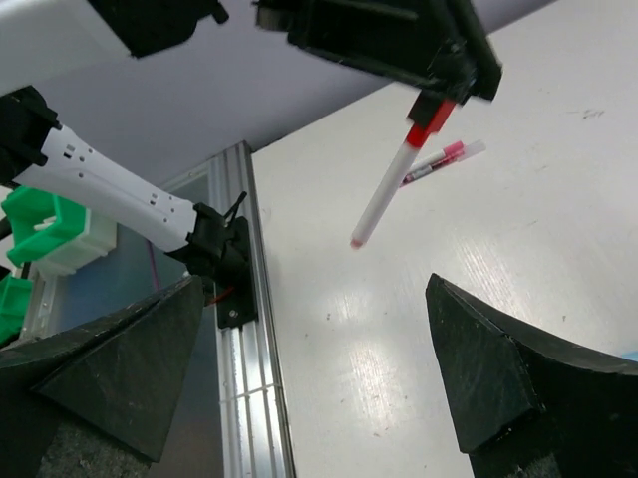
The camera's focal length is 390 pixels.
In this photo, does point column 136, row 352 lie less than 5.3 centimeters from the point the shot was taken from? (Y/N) N
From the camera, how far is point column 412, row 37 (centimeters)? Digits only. 16.1
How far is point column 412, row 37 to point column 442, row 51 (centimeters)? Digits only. 1.5
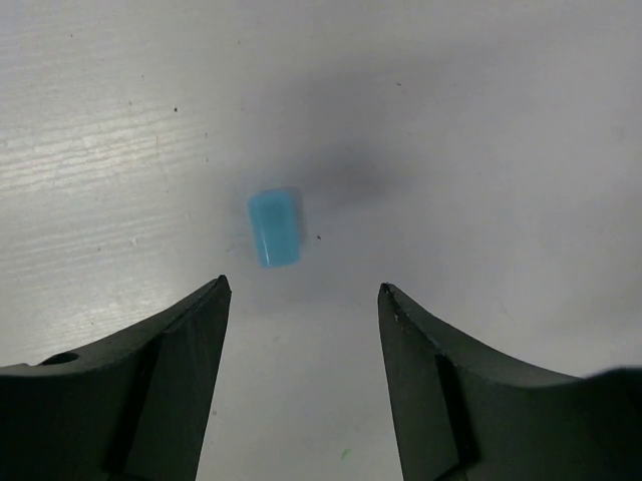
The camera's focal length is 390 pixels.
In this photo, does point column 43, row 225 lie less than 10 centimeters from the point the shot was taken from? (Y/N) N
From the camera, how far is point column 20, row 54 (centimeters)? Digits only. 18.0
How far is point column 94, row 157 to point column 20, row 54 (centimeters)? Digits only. 5.3
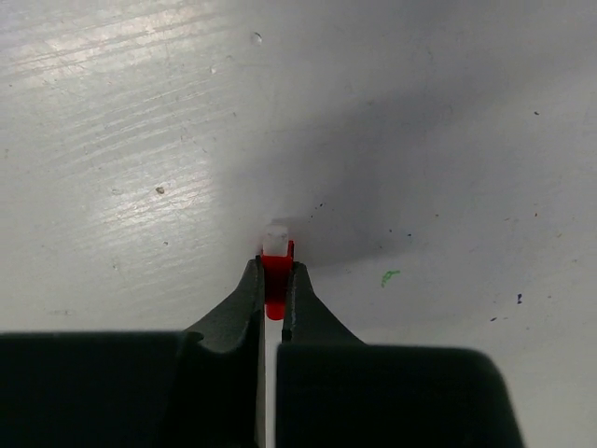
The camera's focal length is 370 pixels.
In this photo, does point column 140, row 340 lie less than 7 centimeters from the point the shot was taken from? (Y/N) Y
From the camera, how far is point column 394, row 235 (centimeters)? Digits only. 15.3
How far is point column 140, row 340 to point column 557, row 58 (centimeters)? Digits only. 15.4
